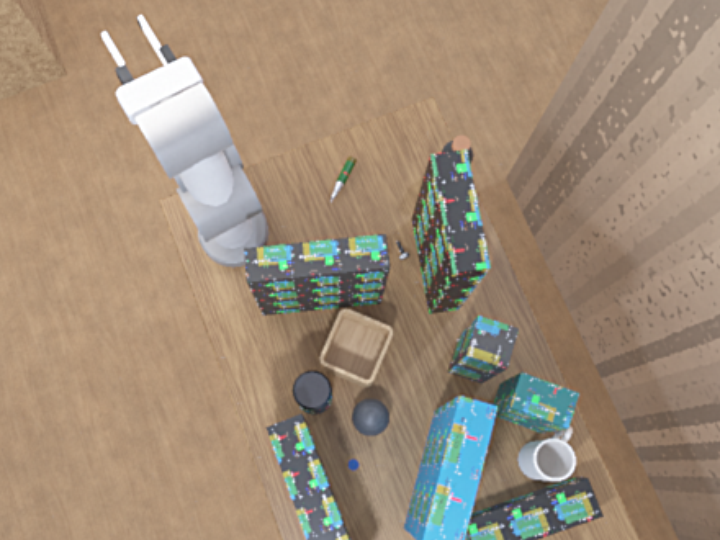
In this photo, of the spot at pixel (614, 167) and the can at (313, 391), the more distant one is the spot at pixel (614, 167).
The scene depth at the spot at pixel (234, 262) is five feet.
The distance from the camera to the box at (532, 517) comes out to four feet.
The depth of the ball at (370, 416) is four feet.
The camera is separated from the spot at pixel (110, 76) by eight feet.
